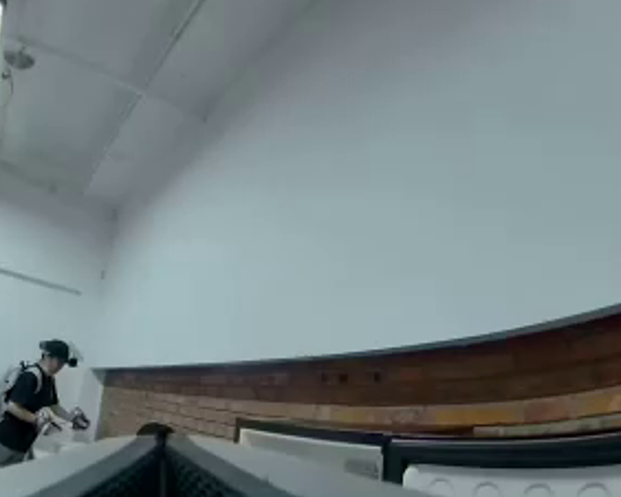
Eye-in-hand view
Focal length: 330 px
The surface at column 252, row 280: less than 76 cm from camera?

Nope

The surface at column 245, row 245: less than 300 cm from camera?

Yep

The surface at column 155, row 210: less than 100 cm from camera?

Nope

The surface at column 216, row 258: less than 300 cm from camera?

Yep

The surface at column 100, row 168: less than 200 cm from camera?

Nope

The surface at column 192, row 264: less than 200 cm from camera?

Yep

